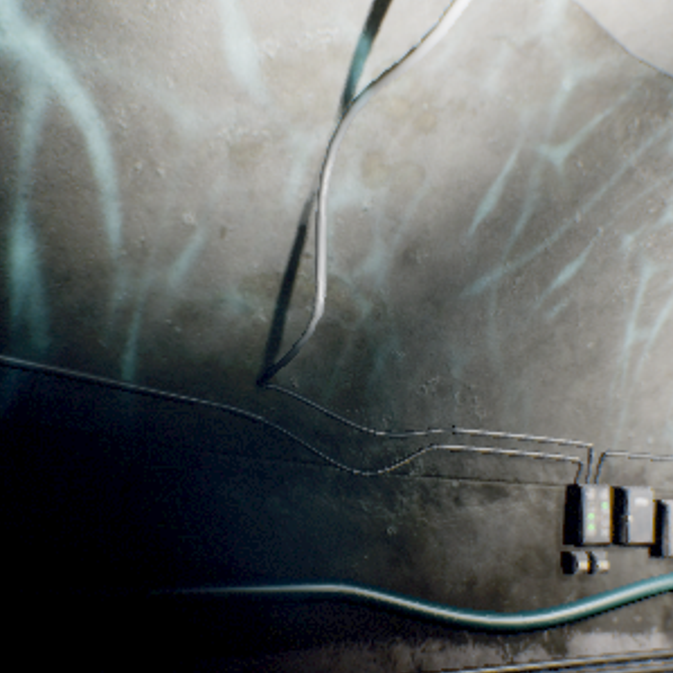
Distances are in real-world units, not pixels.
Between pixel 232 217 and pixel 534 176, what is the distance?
5.27 ft

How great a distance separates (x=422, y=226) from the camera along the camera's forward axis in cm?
363

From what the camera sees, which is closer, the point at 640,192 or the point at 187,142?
the point at 187,142

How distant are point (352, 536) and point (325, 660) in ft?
2.08

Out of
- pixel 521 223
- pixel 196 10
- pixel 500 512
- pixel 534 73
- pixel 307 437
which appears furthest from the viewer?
pixel 500 512

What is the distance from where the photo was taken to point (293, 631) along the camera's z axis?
3377 millimetres

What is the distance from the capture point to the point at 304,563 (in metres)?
3.51

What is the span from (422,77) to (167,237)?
1239mm

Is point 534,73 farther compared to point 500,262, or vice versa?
point 500,262

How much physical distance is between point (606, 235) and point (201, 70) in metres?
2.53

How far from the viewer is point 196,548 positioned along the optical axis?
3.12m

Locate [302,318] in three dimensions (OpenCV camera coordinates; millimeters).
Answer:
(-161, -72, 3460)

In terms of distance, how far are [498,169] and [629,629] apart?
3228 millimetres

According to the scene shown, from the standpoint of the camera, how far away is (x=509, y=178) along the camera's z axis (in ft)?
12.1

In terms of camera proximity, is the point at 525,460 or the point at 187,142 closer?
the point at 187,142

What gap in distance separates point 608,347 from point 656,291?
0.44 metres

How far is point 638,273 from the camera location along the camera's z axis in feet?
14.6

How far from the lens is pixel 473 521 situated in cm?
428

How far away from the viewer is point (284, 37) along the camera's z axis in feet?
9.01

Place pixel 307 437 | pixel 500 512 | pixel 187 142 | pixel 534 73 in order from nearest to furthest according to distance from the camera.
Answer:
pixel 187 142 < pixel 534 73 < pixel 307 437 < pixel 500 512

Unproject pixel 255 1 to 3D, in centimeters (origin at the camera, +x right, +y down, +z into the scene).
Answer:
(-28, -114, 261)

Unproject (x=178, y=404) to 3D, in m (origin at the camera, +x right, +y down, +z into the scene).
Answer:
(-0.69, 0.31, 3.12)

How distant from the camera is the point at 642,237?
168 inches
